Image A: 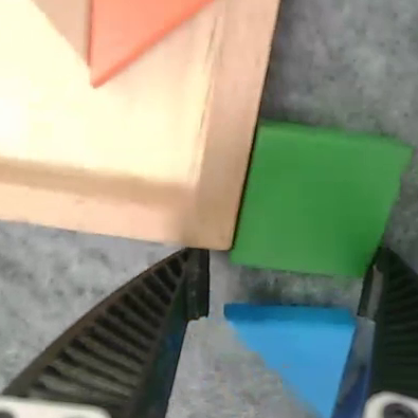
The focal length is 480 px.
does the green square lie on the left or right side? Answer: Right.
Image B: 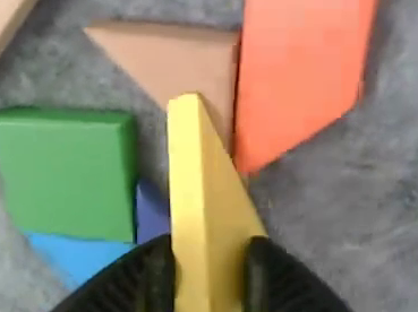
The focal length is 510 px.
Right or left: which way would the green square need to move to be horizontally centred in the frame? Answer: Right.
